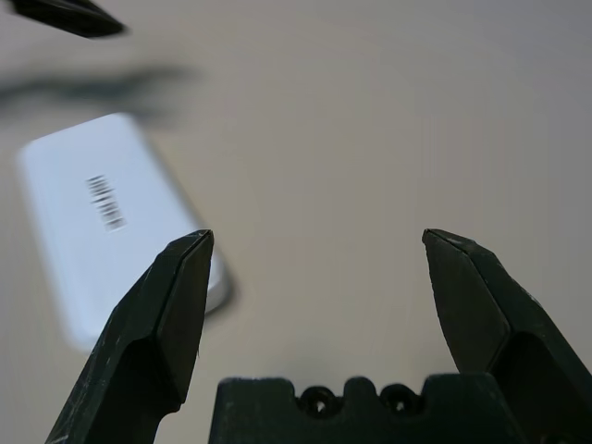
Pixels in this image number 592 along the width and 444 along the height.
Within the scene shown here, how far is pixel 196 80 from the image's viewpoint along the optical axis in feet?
1.255

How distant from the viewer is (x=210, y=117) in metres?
0.342

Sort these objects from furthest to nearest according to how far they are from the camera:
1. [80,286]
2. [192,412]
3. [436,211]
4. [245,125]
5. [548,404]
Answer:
1. [245,125]
2. [436,211]
3. [80,286]
4. [192,412]
5. [548,404]

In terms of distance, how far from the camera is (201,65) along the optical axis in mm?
403

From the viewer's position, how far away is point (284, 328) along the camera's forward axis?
0.213 m

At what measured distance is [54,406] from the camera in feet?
0.607

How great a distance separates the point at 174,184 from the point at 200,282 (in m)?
0.195

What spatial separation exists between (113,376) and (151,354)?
0.42 inches

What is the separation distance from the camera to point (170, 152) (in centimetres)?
30.8

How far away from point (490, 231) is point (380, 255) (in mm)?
85

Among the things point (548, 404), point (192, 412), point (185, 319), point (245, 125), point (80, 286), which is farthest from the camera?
point (245, 125)

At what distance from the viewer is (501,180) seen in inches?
11.46

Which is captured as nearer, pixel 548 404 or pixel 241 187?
pixel 548 404

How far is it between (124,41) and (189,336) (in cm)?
45.7

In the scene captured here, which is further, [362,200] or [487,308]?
[362,200]

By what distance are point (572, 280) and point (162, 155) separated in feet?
1.027

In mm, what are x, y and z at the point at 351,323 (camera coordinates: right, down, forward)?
(36, 60, 215)

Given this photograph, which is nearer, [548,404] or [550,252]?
[548,404]

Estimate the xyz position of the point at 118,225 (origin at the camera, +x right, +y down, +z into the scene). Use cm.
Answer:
(-11.8, 0.3, 25.0)

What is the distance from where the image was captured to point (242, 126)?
0.333 metres

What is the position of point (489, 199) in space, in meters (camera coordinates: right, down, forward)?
(0.153, -0.017, 0.278)

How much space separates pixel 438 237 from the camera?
0.374ft

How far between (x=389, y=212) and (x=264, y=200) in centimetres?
9.4
